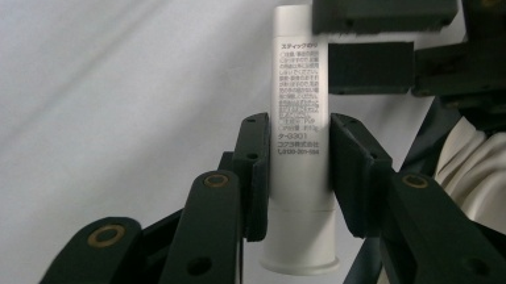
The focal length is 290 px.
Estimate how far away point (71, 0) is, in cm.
11.5
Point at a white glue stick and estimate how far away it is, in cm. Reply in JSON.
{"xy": [299, 96], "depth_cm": 8.8}
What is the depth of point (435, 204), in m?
0.063
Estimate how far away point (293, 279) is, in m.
0.147
